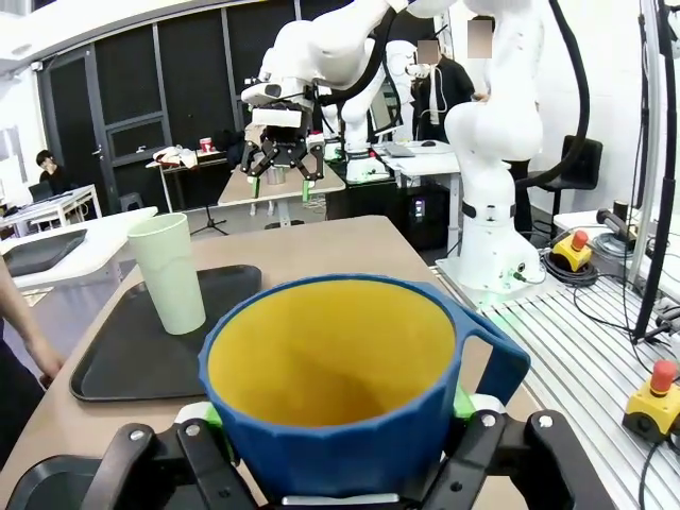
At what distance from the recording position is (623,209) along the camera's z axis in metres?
0.942

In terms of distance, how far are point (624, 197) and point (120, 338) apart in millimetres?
2964

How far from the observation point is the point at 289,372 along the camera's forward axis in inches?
5.29

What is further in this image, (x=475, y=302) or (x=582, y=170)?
(x=582, y=170)

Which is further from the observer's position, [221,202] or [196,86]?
[196,86]

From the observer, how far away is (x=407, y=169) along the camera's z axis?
186.2 centimetres

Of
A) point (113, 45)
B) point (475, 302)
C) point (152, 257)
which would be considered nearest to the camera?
point (152, 257)

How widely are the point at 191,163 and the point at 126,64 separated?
1.810 m

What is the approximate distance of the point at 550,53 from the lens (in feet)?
8.377

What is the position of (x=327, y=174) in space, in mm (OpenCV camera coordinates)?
(-61, -460, 2001)

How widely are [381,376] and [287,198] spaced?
5.479ft

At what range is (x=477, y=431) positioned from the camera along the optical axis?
0.089 metres

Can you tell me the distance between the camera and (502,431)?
0.293 ft

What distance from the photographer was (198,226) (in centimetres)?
388.4

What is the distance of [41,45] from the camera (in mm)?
3217

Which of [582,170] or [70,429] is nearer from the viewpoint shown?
[70,429]

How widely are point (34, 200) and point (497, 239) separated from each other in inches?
174.20

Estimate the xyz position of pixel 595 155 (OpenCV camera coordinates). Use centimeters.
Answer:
(187.1, -77.4, 229.6)

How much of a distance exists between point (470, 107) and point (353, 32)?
30.3 cm

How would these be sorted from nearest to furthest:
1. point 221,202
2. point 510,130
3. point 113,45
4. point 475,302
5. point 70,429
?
point 70,429, point 510,130, point 475,302, point 221,202, point 113,45

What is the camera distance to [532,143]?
640mm

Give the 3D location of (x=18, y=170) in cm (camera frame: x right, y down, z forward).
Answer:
(-356.6, -101.4, 311.3)

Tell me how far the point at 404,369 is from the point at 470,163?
706mm
